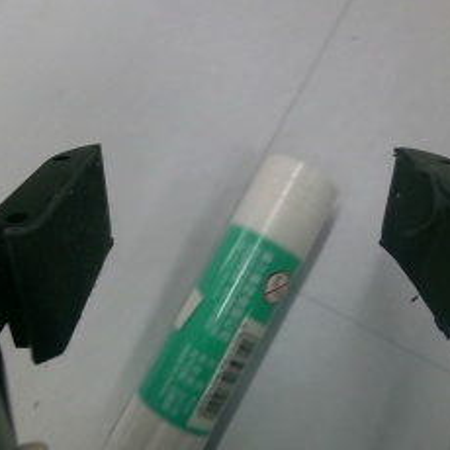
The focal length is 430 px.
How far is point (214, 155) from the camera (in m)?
0.16
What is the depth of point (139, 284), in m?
0.15
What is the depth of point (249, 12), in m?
0.17
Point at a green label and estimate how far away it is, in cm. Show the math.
Pixel: (192, 378)
Opposite edges: (168, 421), (267, 241)
Apparent size = sqrt((267 - 168)^2 + (421 - 241)^2) = 205 px
Actual size ≈ 5.6 cm
Depth = focal length * actual size / apparent size = 430 * 5.6 / 205 = 11.7 cm
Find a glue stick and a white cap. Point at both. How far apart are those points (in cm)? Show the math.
Glue stick: at (169, 419), depth ≈ 11.5 cm
White cap: at (286, 204), depth ≈ 12.4 cm
Gap across the image ≈ 6.7 cm
Depth gap = 12.4 - 11.5 = 0.9 cm
Total distance = sqrt(gap across the image^2 + depth gap^2) = sqrt(6.7^2 + 0.9^2) = 6.8 cm
